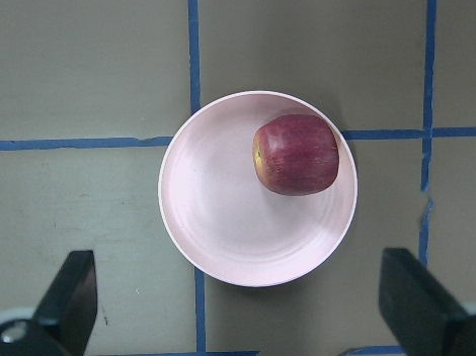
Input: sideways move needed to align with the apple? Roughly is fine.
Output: 6 cm to the right
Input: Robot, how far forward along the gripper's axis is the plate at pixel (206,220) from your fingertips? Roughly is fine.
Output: approx. 32 cm
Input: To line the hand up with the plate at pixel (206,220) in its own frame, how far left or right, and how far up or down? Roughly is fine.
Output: 2 cm to the left and 11 cm down
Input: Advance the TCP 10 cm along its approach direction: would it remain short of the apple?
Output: yes
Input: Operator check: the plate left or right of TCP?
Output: left
